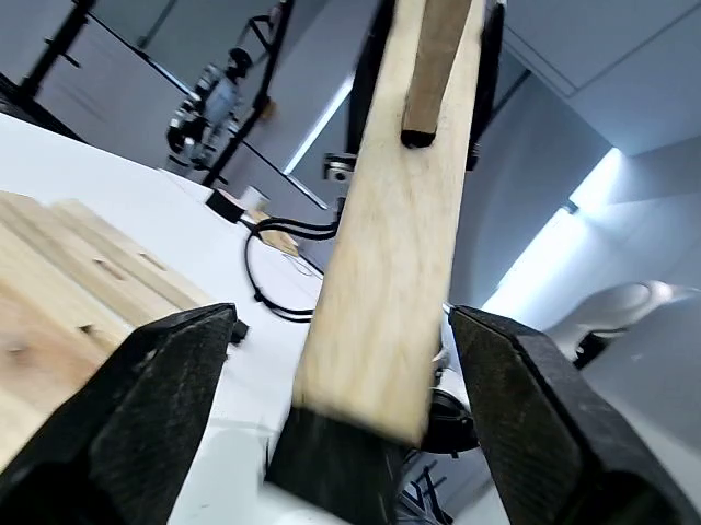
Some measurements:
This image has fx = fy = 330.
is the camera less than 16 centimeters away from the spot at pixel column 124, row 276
No.
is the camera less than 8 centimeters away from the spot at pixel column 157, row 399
Yes.
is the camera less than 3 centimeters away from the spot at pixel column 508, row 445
No.
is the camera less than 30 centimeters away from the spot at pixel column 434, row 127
Yes.
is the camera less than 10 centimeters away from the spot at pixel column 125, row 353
Yes.
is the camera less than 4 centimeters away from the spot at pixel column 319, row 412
No.
